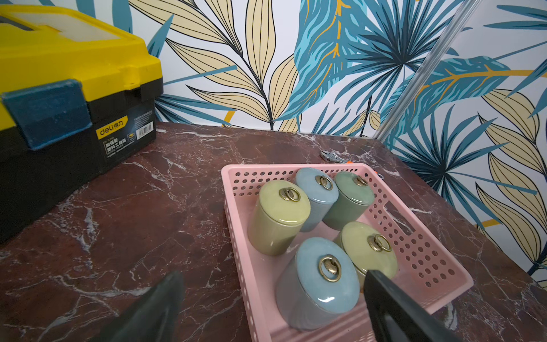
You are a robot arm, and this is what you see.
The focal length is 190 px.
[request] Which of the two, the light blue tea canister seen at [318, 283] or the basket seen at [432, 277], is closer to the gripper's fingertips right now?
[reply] the light blue tea canister
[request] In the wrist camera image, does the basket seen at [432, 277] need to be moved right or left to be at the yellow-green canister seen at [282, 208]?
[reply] left
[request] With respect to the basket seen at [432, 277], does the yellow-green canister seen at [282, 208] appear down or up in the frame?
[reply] up
